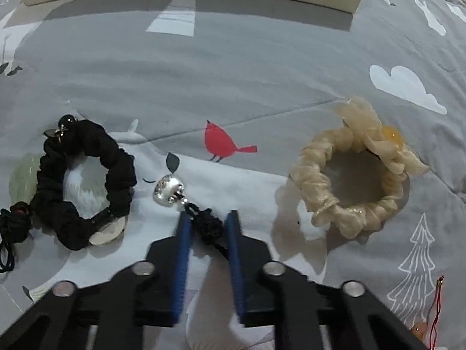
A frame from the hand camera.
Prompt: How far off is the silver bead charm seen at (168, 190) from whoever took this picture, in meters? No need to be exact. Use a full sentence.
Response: Seen from the camera, the silver bead charm seen at (168, 190) lies at a depth of 0.13 m.

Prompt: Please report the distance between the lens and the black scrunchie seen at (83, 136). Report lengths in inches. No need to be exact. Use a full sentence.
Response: In this image, the depth of the black scrunchie seen at (83, 136) is roughly 5 in.

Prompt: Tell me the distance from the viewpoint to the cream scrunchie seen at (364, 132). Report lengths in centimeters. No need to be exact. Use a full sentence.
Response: The cream scrunchie seen at (364, 132) is at a depth of 12 cm.

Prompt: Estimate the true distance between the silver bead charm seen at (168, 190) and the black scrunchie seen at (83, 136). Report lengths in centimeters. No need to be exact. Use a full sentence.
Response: The vector from the silver bead charm seen at (168, 190) to the black scrunchie seen at (83, 136) has a length of 5 cm.

